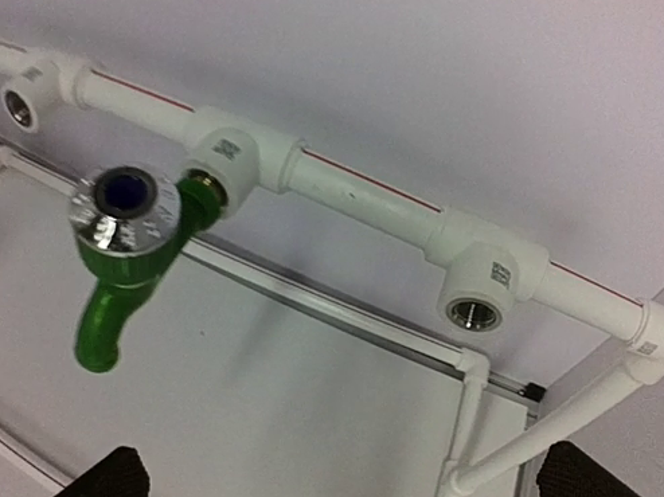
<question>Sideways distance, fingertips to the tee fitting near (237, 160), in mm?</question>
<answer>My estimate is 54 mm left.</answer>
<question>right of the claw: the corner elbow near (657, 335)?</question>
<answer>Yes</answer>
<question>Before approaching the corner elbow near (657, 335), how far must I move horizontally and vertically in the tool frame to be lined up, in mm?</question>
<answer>You'd move 179 mm right and 60 mm down.</answer>
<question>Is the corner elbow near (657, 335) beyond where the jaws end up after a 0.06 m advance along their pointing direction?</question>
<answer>Yes</answer>
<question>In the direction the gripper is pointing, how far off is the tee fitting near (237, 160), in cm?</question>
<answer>15.0 cm along the approach axis.</answer>
